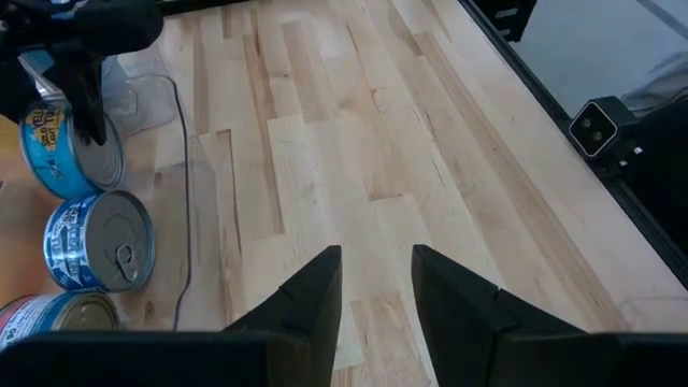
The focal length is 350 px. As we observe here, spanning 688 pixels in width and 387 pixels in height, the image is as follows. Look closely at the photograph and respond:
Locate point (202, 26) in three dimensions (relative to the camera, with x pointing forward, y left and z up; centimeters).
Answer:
(53.3, 22.3, 26.2)

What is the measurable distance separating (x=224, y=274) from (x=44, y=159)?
0.529ft

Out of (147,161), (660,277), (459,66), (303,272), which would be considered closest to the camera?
(303,272)

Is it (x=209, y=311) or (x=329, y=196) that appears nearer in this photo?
(x=209, y=311)

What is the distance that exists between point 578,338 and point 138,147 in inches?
18.14

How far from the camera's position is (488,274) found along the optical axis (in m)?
0.304

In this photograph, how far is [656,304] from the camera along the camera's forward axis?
283mm

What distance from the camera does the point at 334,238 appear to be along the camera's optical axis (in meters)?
0.331

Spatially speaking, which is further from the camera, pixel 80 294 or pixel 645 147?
pixel 645 147

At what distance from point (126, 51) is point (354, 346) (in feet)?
0.900

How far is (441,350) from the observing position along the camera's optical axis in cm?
8.3

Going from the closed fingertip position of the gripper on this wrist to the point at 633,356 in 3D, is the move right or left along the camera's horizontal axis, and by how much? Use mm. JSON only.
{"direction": "right", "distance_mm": 20}

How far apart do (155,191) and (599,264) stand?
0.437m

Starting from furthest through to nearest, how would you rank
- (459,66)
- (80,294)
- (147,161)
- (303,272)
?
1. (459,66)
2. (147,161)
3. (80,294)
4. (303,272)

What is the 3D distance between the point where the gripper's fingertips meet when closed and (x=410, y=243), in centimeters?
22.1

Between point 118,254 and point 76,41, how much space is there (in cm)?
15.6

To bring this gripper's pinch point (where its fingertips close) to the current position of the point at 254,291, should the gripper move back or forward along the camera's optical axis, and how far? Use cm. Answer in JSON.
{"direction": "forward", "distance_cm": 19.8}

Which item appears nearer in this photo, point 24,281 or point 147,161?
point 24,281

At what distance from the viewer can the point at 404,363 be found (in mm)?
270

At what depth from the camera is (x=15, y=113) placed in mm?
257

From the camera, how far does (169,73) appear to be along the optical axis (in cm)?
47.5

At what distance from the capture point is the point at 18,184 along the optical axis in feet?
1.069

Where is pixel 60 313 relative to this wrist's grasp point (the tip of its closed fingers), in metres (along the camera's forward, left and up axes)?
(0.113, 0.195, -0.057)

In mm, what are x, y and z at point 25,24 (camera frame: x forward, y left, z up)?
(233, 217, 116)

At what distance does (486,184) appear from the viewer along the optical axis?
35.3 centimetres

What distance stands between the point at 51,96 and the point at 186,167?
13.4 cm

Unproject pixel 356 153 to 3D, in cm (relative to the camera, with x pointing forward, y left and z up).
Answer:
(38.4, -1.0, 4.7)
